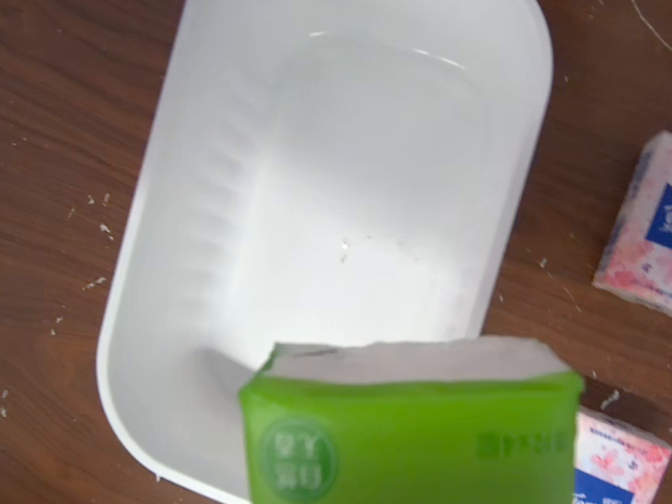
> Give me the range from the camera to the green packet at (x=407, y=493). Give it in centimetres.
6.6 cm
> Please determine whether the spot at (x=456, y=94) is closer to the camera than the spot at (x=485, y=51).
No
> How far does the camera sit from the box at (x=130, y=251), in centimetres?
23.1 cm
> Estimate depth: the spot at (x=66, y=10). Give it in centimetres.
33.0 cm
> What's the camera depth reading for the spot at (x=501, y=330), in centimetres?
23.8 cm
